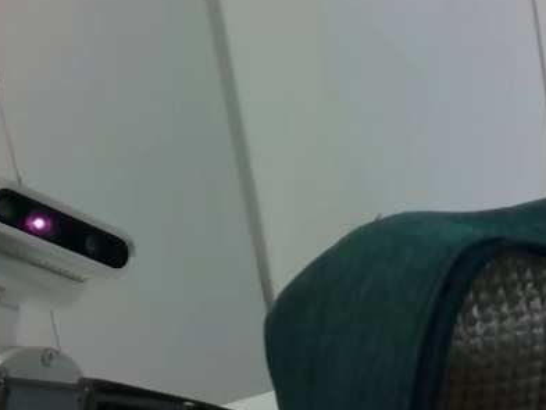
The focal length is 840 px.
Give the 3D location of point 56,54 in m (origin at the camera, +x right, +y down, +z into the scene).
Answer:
(-0.334, -0.231, 1.308)

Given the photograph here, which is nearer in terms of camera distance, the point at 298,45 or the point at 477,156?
the point at 477,156

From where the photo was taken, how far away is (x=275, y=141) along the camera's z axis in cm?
121.7

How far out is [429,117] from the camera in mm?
804

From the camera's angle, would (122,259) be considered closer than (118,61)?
Yes

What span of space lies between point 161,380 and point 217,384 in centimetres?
9.4

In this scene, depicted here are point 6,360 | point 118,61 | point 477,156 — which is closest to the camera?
point 6,360

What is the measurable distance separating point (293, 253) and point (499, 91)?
1.936 feet

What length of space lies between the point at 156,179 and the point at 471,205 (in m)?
0.692

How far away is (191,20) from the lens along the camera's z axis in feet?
4.415

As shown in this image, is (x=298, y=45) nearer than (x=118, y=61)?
Yes

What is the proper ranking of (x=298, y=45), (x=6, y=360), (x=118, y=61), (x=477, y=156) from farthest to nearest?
(x=118, y=61)
(x=298, y=45)
(x=477, y=156)
(x=6, y=360)

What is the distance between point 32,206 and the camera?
35.7 cm

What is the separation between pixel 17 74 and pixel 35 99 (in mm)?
45

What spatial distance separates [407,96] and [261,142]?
46.3cm

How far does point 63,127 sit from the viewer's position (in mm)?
1321

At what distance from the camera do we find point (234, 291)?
139.9 cm

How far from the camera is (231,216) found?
1.385 meters

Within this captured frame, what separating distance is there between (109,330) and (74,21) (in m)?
0.495

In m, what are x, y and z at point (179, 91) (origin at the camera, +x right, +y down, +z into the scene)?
(-0.149, -0.182, 1.351)

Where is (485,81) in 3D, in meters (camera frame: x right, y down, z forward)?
(0.177, -0.103, 0.712)

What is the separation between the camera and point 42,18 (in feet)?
4.262

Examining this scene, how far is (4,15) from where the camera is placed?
4.223 ft
